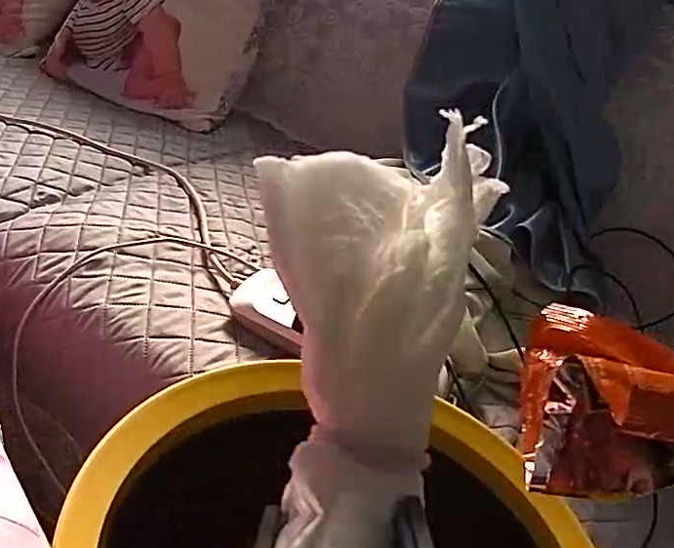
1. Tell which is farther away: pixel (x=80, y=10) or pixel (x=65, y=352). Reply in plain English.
Of pixel (x=80, y=10) and pixel (x=65, y=352), the one sitting further away is pixel (x=80, y=10).
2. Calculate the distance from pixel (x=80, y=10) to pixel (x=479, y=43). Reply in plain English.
Pixel (x=80, y=10) and pixel (x=479, y=43) are 0.657 metres apart.
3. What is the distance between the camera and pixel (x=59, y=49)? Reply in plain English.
Measured from the camera, pixel (x=59, y=49) is 0.906 metres away.
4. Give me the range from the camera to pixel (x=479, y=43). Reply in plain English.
The camera is separated from pixel (x=479, y=43) by 0.754 metres.
